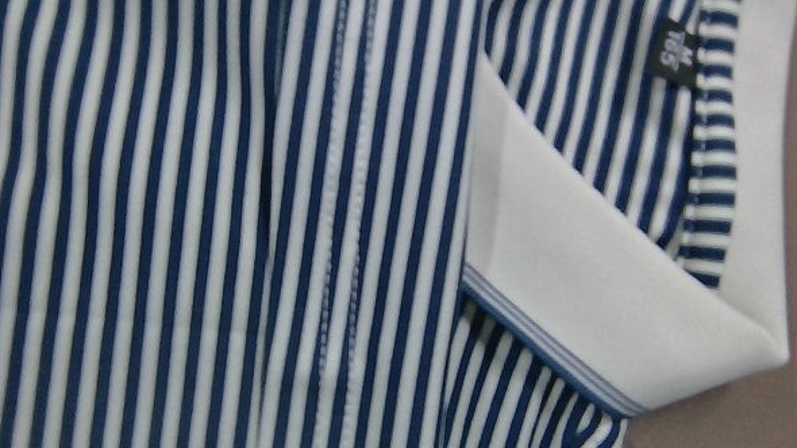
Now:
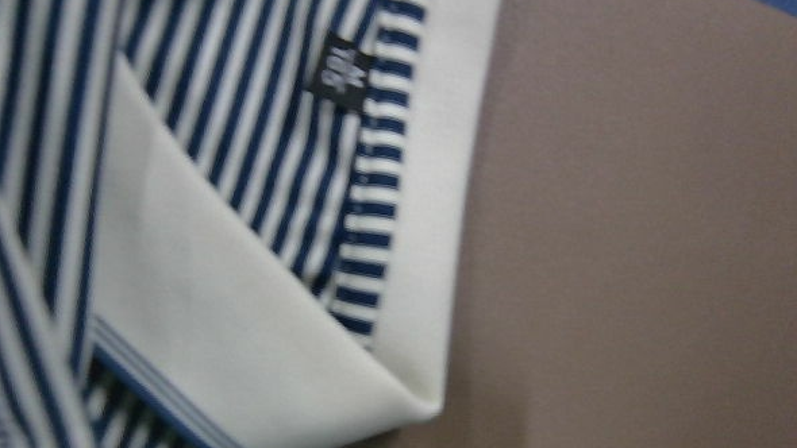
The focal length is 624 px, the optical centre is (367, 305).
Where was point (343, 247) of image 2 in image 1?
[687, 209]
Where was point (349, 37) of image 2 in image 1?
[678, 20]
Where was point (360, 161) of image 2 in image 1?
[697, 129]
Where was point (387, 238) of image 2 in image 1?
[731, 196]
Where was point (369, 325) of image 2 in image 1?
[717, 278]
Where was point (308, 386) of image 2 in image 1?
[674, 334]
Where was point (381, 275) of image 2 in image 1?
[728, 232]
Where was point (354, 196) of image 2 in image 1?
[695, 161]
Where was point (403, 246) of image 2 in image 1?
[743, 204]
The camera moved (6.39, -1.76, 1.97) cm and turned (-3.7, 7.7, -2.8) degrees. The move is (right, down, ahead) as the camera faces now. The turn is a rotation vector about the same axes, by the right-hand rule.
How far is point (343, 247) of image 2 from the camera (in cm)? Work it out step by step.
In image 1: (687, 209)
Lens distortion: small
Corrected for the turn = (687, 209) rotated by (3.7, -7.7, 2.8) degrees = (595, 187)
Disparity in x = 595 - 343 = 252 px
Pixels from centre = 595 - 367 = 228 px
Depth = (focal length * move right - pixels from centre * move ahead) / disparity = (624 * 6.39 - 228 * 1.97) / 252 = (3987.36 - 449.16) / 252 = 3538.2 / 252 = 14.0 cm
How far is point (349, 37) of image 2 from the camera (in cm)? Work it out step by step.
In image 1: (678, 20)
Lens distortion: small
Corrected for the turn = (678, 20) rotated by (3.7, -7.7, 2.8) degrees = (601, 1)
Disparity in x = 601 - 349 = 252 px
Pixels from centre = 601 - 367 = 234 px
Depth = (focal length * move right - pixels from centre * move ahead) / disparity = (624 * 6.39 - 234 * 1.97) / 252 = (3987.36 - 460.98) / 252 = 3526.38 / 252 = 14.0 cm
